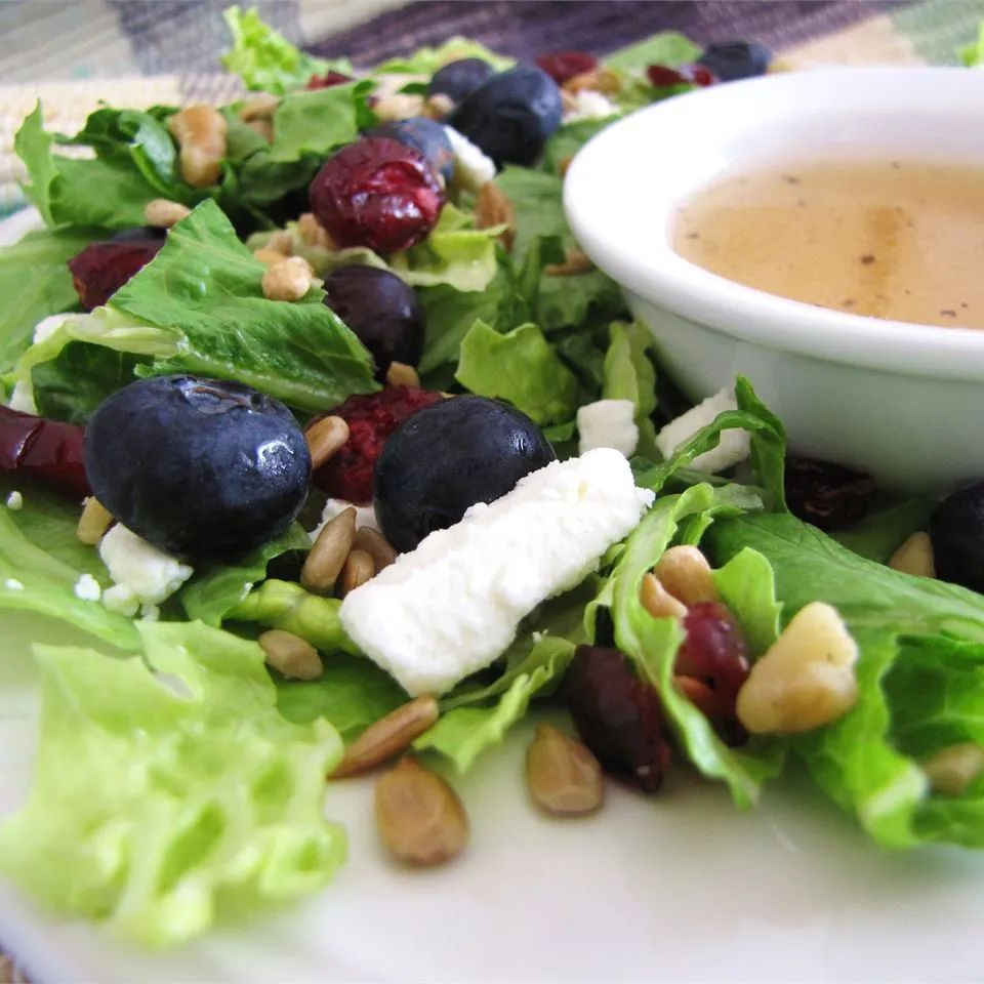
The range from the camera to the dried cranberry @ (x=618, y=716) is 0.111 meters.
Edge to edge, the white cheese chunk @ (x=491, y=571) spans 0.008 meters.
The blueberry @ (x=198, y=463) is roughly 0.017 meters across.
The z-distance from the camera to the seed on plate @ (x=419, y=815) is 0.108 meters.
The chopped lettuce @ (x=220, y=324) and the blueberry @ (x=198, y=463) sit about 0.027 meters from each other.
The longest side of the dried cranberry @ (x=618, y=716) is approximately 0.011 meters.
